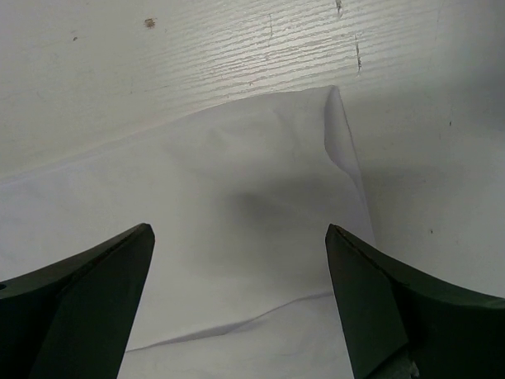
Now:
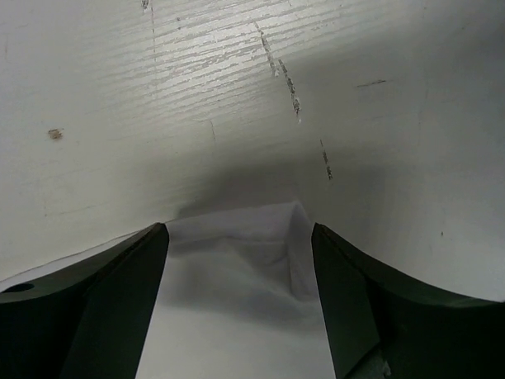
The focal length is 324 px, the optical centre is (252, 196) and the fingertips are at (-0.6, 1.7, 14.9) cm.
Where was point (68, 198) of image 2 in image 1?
[150, 78]
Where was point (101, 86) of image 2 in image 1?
out of view
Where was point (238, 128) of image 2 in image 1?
[290, 22]
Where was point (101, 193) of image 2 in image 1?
[177, 75]
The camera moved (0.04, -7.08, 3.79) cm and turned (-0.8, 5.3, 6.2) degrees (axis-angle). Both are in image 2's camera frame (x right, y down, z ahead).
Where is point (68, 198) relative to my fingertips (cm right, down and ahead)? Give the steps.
Match in image 1: (150, 78)
Lens distortion: small
Without the rotation = (150, 78) rotated by (0.8, -5.3, -6.2) degrees = (102, 82)
Disparity in y = 82 - 198 = -116 px
Pixels from centre = 82 - 196 = -114 px
Depth = (focal length · move down - pixels from centre · move ahead) / disparity = (324 · (-7.08) - (-114) · 3.79) / (-116) = (-2293.92 - (-432.06)) / (-116) = -1861.86 / (-116) = 16.1 cm
Right of the camera = (x - centre x) · depth / focal length = (68 - 252) · 16.1 / 324 = -9.1 cm
Down from the camera = (y - centre y) · depth / focal length = (198 - 196) · 16.1 / 324 = 0.1 cm
From the fingertips = (right, down, depth) - fingertips = (-9.1, 0.1, 16.1) - (-0.6, 1.7, 14.9) = (-8.5, -1.6, 1.2) cm
Would closing now pinch that exact spot? no
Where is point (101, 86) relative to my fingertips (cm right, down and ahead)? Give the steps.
Match in image 1: out of view, so can't triangulate
Depth by eye ≈ 13.9 cm
Right of the camera = (x - centre x) · depth / focal length = (101 - 252) · 13.9 / 324 = -6.5 cm
Down from the camera = (y - centre y) · depth / focal length = (86 - 196) · 13.9 / 324 = -4.7 cm
From the fingertips = (right, down, depth) - fingertips = (-6.5, -4.7, 13.9) - (-0.6, 1.7, 14.9) = (-5.9, -6.4, -1.0) cm
Would closing now pinch that exact spot? no
